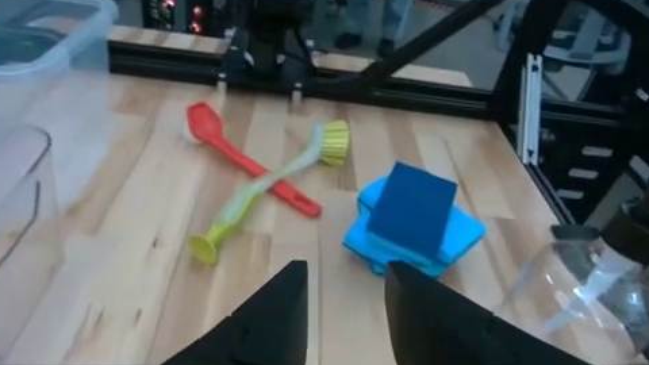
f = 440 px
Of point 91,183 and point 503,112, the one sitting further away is point 503,112.
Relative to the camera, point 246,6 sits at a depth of 0.58 m.
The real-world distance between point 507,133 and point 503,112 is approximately 0.03 m.
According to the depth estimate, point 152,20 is 2.36 m from the camera.
